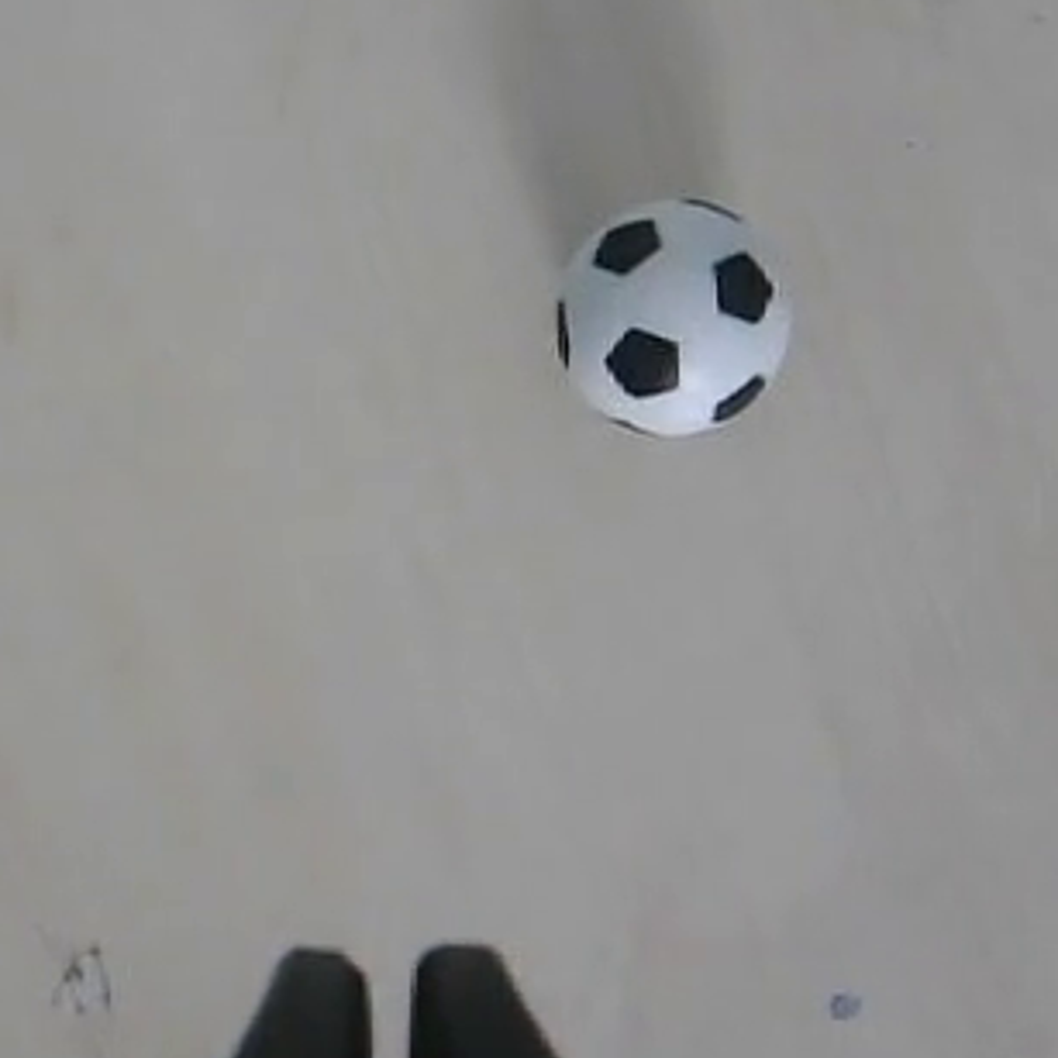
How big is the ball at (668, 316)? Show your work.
Real span ≈ 3.4 cm
Edges: (634, 212), (706, 428)
Span in pixels = √((706 − 634)² + (428 − 212)²) = 228 px
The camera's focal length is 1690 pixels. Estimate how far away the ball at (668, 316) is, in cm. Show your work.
Distance = focal length × real span ÷ span in pixels = 1690 × 3.4 ÷ 228 = 25.2 cm
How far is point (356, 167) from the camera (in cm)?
28.4
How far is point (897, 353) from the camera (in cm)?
27.7
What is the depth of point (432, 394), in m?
0.284
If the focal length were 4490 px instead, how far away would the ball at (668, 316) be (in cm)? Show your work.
Distance = focal length × real span ÷ span in pixels = 4490 × 3.4 ÷ 228 = 67.0 cm
